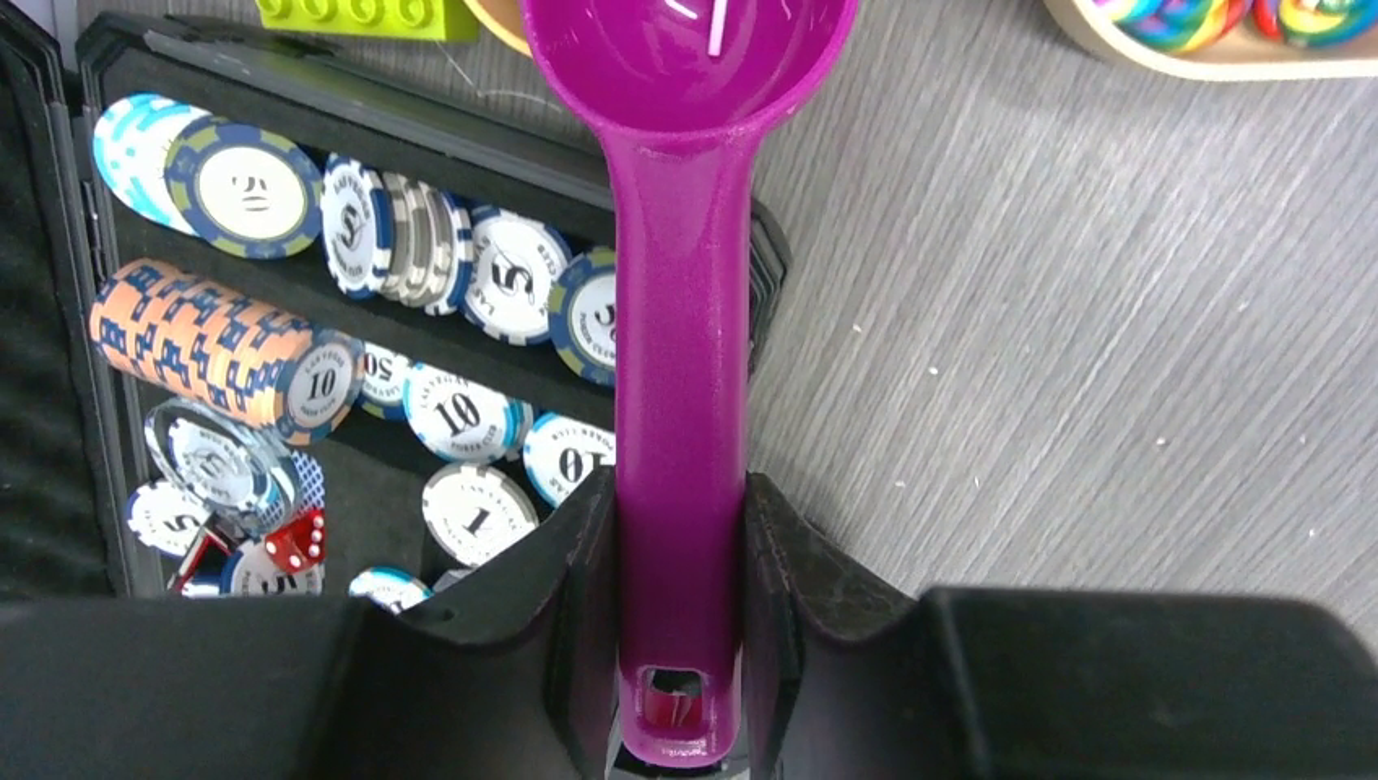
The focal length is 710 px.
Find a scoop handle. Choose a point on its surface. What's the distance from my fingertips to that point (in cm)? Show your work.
Where the fingertips would meet: at (676, 479), depth: about 14.9 cm
Scoop handle: at (681, 186), depth: about 10.2 cm
Forward = object depth - fingertip depth = 10.2 - 14.9 = -4.7 cm
Right of the fingertips: about 0.1 cm
Down from the fingertips: about -4.8 cm
Total distance = sqrt(forward^2 + right^2 + down^2) = sqrt((-4.7)^2 + 0.1^2 + (-4.8)^2) = 6.7 cm
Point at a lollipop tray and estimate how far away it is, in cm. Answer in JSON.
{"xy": [1336, 64], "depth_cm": 13.3}
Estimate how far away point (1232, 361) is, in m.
0.198
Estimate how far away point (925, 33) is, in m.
0.185
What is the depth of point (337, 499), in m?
0.242
